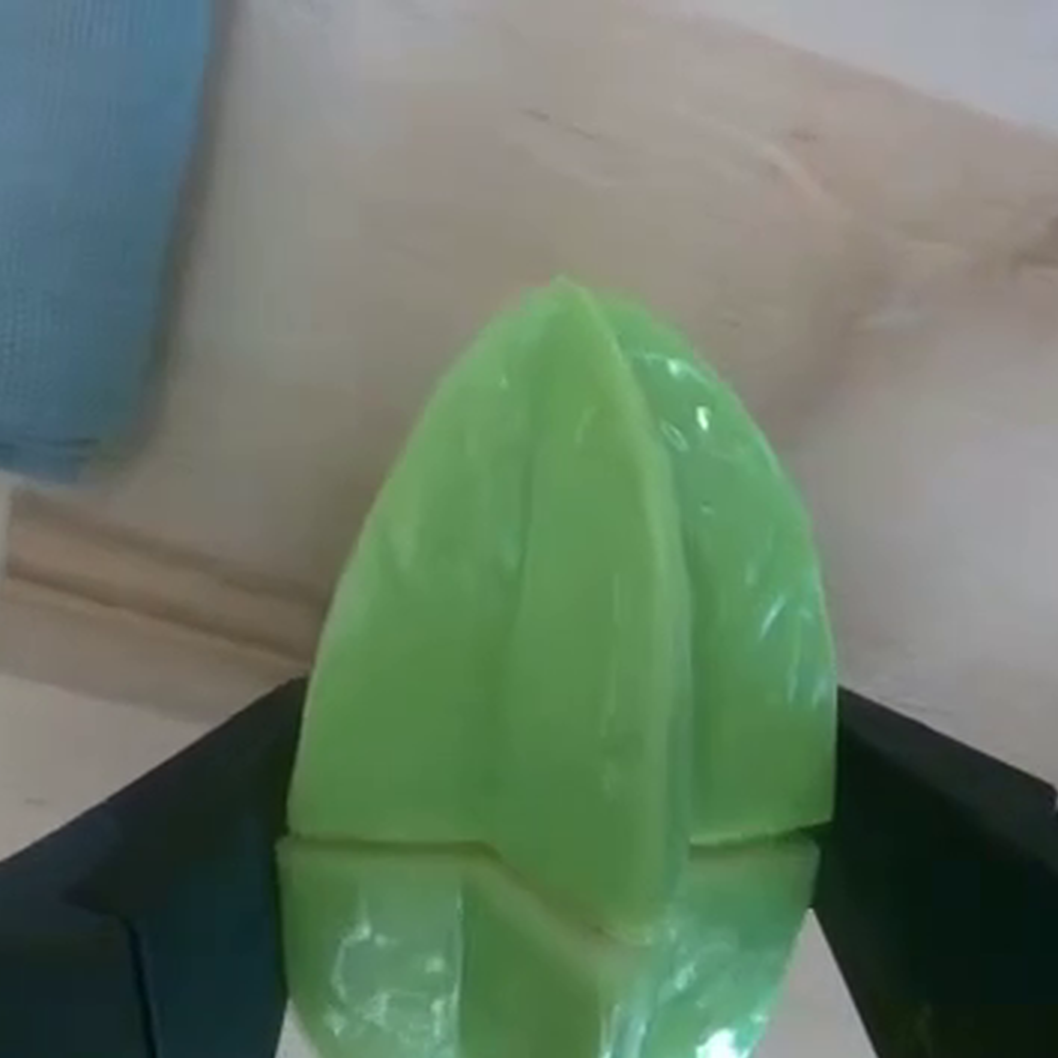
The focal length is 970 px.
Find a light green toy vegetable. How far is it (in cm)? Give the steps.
Pixel: (563, 793)
Edges: (319, 653), (831, 748)
Span in the image = √((831 - 319)² + (748 - 653)²) = 521 px
Physical span ≈ 4.5 cm
Distance = focal length × physical span / span in the image = 970 × 4.5 / 521 = 8.4 cm
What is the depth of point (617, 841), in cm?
7.6
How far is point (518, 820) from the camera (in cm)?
7.9
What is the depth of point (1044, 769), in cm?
11.6
